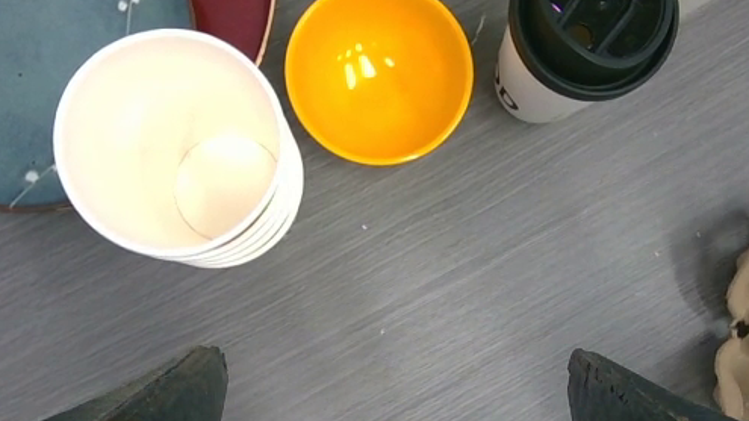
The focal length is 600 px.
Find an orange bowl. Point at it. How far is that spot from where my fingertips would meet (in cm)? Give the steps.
Where the fingertips would meet: pixel (394, 359), depth ≈ 14.9 cm
Orange bowl: pixel (379, 55), depth ≈ 38.4 cm
Forward = object depth - fingertip depth = 38.4 - 14.9 = 23.5 cm
Right of the fingertips ≈ -1.6 cm
Down from the fingertips ≈ -16.8 cm
Straight-line distance = √(forward² + right² + down²) = √(23.5² + (-1.6)² + (-16.8)²) = 28.9 cm
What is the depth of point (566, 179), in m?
0.421
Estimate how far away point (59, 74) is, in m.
0.381
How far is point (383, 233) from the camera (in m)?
0.411
